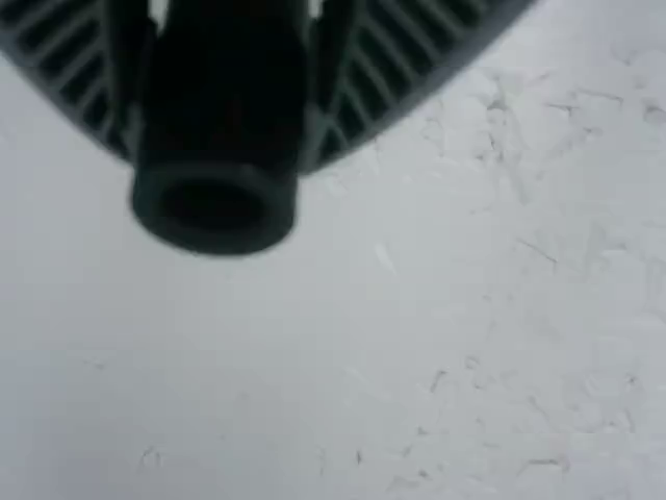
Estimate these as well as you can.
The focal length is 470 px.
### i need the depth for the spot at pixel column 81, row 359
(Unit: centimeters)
24.3 centimeters.

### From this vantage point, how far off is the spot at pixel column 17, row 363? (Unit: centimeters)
24.3 centimeters.

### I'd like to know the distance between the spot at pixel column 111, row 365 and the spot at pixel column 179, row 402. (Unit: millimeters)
40 millimeters.

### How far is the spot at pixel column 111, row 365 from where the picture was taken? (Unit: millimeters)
243 millimeters.

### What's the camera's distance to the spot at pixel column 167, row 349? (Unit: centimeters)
24.4 centimeters.

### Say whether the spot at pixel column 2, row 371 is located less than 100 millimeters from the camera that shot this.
No.

